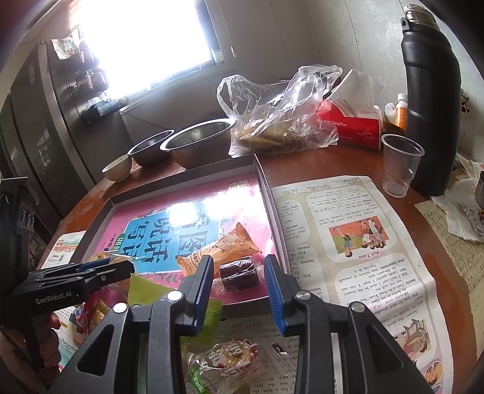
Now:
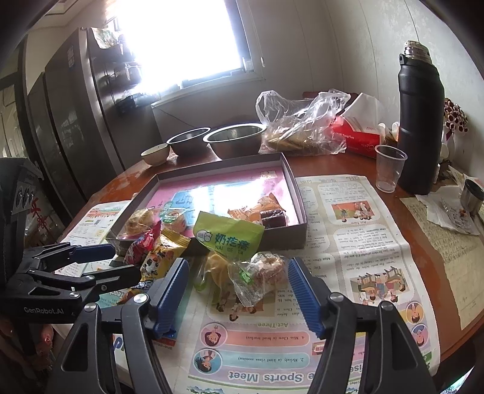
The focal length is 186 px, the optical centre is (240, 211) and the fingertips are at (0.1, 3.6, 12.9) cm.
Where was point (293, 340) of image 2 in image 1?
out of view
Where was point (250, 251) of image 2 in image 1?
[205, 337]
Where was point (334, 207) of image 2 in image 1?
[333, 231]
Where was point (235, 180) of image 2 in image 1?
[199, 197]
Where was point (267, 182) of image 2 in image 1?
[238, 198]
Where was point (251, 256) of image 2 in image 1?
[206, 351]
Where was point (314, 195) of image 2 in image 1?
[303, 214]
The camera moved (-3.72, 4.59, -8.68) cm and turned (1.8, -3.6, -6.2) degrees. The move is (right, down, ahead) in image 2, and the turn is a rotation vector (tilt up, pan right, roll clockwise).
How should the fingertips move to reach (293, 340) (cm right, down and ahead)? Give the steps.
Match in image 1: out of view, so can't triangulate
Depth ≈ 13.4 cm
Right of the camera ≈ 4.8 cm
Down from the camera ≈ 11.6 cm
Offset = (right, down, depth) − fingertips = (4.8, 11.6, 13.4) − (0.1, 3.6, 12.9) = (4.7, 8.0, 0.5) cm
Between the fingers? no
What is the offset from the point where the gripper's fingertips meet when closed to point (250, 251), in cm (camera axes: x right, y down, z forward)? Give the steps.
Match in image 1: (205, 337)
Lens distortion: too large to triangulate
Depth ≈ 19.6 cm
Right of the camera = (x − centre x) × depth / focal length = (250 − 240) × 19.6 / 186 = 1.1 cm
Down from the camera = (y − centre y) × depth / focal length = (251 − 211) × 19.6 / 186 = 4.2 cm
Offset = (right, down, depth) − fingertips = (1.1, 4.2, 19.6) − (0.1, 3.6, 12.9) = (1.0, 0.6, 6.7) cm
Between the fingers? no
